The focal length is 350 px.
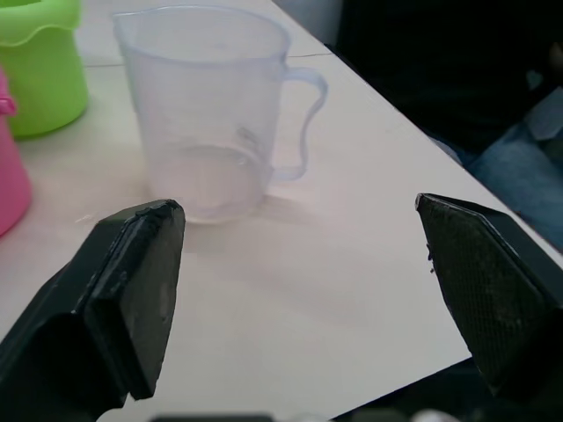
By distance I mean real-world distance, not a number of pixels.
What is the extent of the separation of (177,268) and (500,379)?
76mm

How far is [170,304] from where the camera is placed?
81mm

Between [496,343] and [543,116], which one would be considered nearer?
[496,343]

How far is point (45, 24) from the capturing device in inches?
8.69

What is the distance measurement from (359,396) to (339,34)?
87.2cm

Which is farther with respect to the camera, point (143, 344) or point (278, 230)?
point (278, 230)

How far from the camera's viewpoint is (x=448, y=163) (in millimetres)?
323

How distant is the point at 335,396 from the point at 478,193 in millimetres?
220

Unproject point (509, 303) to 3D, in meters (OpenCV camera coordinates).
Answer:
(0.042, 0.017, 0.062)

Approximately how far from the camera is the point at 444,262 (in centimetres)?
8.5

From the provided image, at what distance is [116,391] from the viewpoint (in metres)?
0.06

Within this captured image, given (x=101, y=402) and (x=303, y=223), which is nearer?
(x=101, y=402)

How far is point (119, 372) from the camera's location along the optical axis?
0.06 metres

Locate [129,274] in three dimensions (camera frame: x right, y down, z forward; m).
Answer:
(-0.027, 0.012, 0.061)

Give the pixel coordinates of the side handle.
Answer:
[320, 90]

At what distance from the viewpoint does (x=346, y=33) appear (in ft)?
2.76

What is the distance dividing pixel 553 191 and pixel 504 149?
14.4 centimetres

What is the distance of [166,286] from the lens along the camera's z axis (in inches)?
3.13
